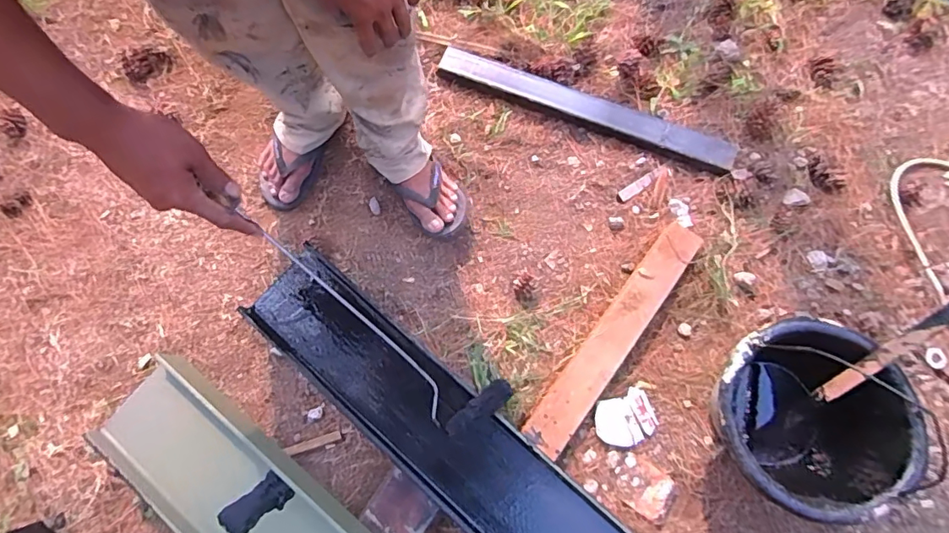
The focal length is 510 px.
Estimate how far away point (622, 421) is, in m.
0.825
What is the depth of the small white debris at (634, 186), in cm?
95.3
